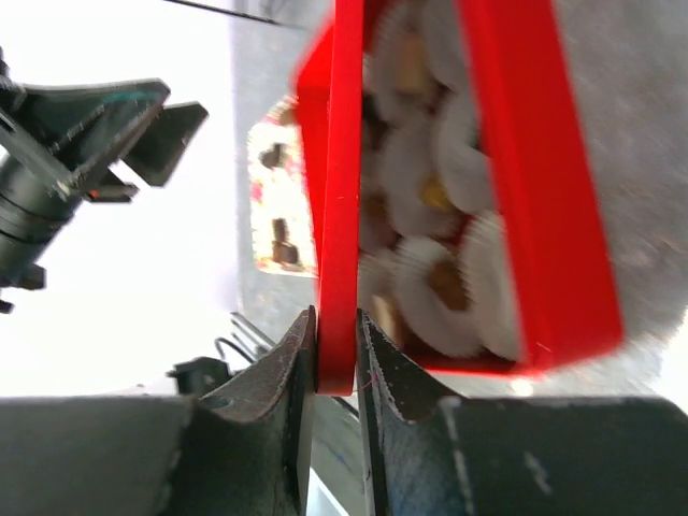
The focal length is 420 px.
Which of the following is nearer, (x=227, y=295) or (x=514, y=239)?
(x=514, y=239)

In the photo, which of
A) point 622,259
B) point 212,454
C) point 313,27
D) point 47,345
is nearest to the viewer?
point 212,454

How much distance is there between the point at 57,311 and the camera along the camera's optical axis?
0.76 metres

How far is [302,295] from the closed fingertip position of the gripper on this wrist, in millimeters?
399

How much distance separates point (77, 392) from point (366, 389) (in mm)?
894

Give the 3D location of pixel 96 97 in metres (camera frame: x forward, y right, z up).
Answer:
(0.262, -0.155, 0.102)

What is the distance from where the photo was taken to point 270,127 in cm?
60.1

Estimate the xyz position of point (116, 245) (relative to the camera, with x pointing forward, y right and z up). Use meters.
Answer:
(0.792, -0.427, 0.026)

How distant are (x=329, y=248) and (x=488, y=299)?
0.12 metres

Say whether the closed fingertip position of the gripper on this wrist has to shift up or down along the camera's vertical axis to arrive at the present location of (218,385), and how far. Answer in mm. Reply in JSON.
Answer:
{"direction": "down", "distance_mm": 150}

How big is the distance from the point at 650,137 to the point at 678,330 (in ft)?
0.27

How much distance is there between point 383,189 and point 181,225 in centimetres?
63.4

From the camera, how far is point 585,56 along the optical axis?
0.20 m

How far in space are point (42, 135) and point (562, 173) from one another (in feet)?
1.00

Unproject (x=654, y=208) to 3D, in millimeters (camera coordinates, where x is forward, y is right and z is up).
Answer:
(179, 134, 22)

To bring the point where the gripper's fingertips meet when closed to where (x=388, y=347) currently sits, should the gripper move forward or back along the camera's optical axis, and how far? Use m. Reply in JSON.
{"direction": "back", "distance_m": 0.044}

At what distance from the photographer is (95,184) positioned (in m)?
0.28

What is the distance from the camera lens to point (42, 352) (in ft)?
2.46

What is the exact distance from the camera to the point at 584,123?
203 millimetres

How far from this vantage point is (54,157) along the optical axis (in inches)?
10.14

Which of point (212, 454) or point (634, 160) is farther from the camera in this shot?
point (634, 160)

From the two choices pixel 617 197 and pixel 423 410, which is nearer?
pixel 423 410

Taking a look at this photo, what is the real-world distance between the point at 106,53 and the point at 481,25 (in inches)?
31.60

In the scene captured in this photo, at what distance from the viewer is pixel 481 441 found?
0.03m

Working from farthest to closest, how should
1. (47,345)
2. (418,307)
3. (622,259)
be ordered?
(47,345) > (418,307) > (622,259)

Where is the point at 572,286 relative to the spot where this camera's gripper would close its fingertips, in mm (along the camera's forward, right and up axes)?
(27, 99, 9)

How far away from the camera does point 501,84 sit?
17.5 centimetres
